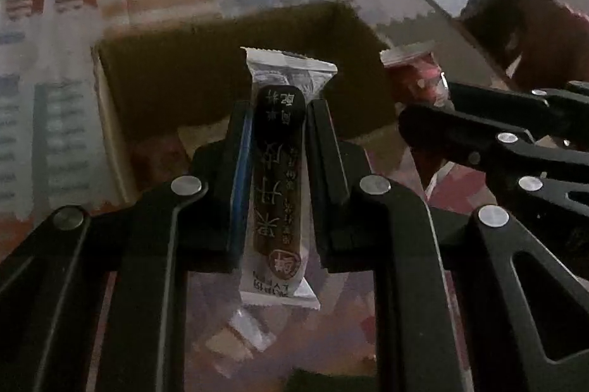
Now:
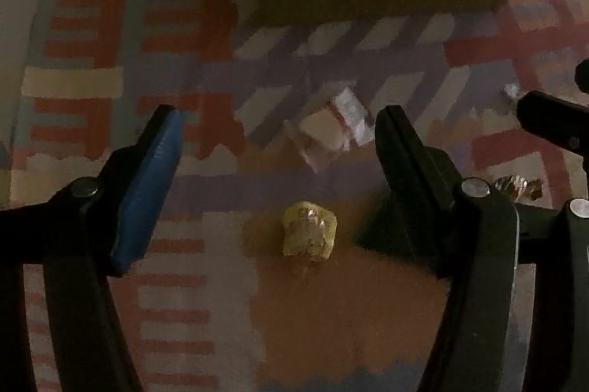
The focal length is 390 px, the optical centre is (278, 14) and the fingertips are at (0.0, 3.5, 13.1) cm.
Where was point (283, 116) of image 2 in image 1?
[190, 340]
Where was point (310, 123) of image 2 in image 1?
[215, 342]
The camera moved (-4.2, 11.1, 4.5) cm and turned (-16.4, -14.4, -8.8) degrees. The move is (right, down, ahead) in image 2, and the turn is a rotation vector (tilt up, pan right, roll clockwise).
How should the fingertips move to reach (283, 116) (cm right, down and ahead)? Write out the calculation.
Match in image 1: (190, 340)
Lens distortion: too large to triangulate
Estimated depth ~ 27.4 cm
Right of the camera ~ 0.3 cm
Down from the camera ~ 7.4 cm
Offset = (right, down, depth) - fingertips = (0.3, 7.4, 27.4) - (0.0, 3.5, 13.1) = (0.3, 3.9, 14.3) cm
Between the fingers? no
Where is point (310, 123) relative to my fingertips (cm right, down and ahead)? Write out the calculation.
Match in image 1: (215, 342)
Lens distortion: too large to triangulate
Estimated depth ~ 26.4 cm
Right of the camera ~ 2.2 cm
Down from the camera ~ 7.7 cm
Offset = (right, down, depth) - fingertips = (2.2, 7.7, 26.4) - (0.0, 3.5, 13.1) = (2.2, 4.2, 13.3) cm
Between the fingers? no
